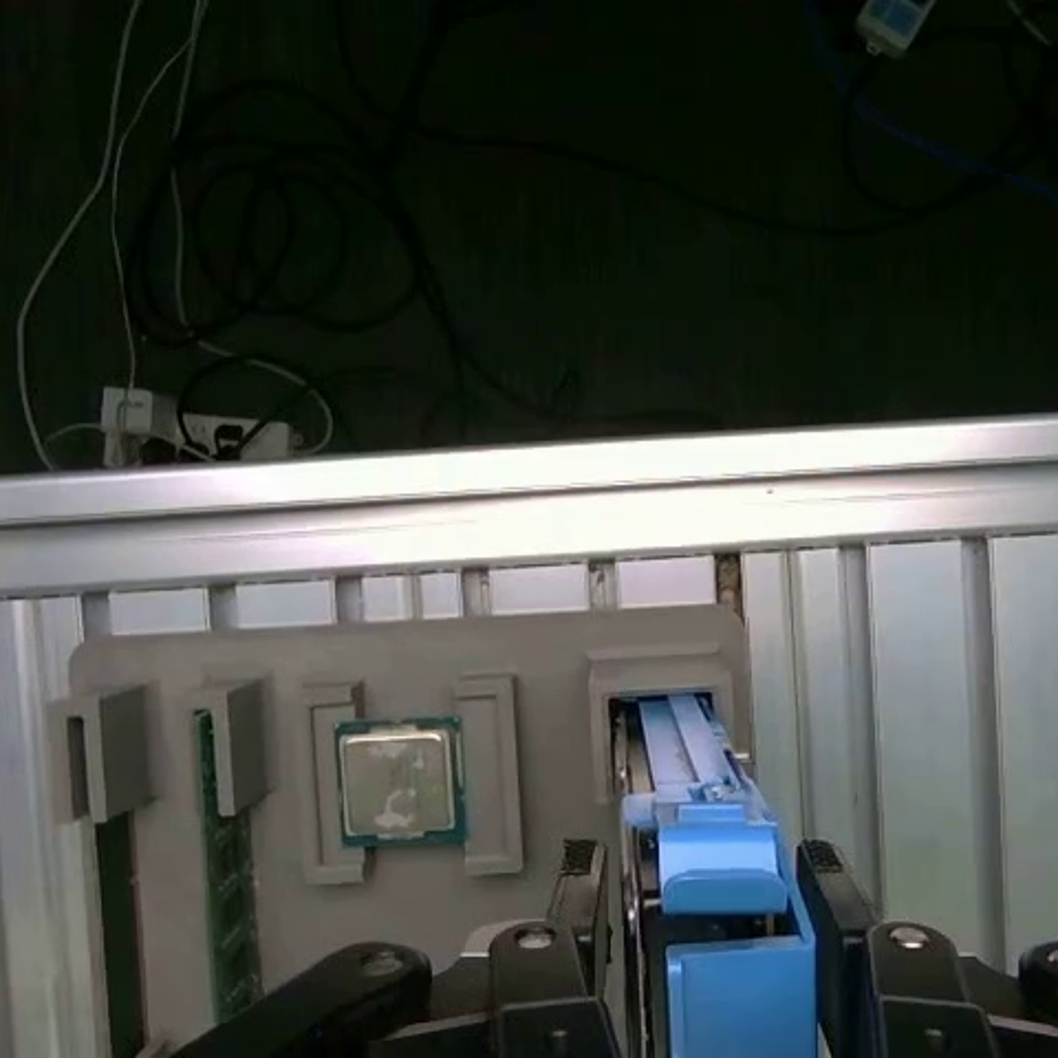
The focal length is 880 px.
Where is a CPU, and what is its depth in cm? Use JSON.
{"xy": [400, 783], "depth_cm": 25.6}
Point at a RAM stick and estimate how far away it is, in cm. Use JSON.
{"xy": [223, 882], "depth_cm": 25.1}
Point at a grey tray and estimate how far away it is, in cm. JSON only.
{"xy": [541, 660], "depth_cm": 26.9}
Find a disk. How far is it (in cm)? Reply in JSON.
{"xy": [721, 946], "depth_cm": 11.8}
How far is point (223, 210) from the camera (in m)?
1.091
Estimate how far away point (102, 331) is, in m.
1.089
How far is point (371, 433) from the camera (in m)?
1.092
